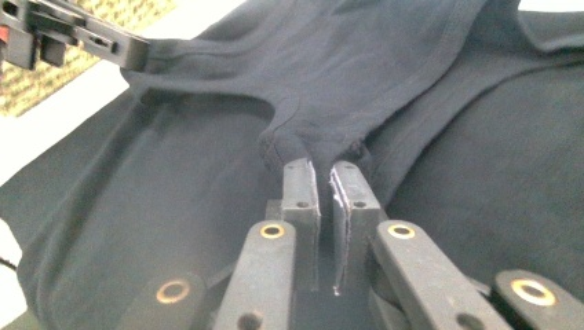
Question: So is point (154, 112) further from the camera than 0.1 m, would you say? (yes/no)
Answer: Yes

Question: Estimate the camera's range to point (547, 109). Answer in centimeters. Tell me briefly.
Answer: The z-distance from the camera to point (547, 109) is 16.5 cm.

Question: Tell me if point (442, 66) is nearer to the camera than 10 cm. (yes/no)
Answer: No

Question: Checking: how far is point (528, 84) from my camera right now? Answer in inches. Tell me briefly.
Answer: Seen from the camera, point (528, 84) lies at a depth of 7.0 in.

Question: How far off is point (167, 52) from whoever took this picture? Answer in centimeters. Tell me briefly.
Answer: The depth of point (167, 52) is 24.9 cm.

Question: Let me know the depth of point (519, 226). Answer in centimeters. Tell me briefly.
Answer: From the viewpoint of this photo, point (519, 226) is 12.8 cm away.

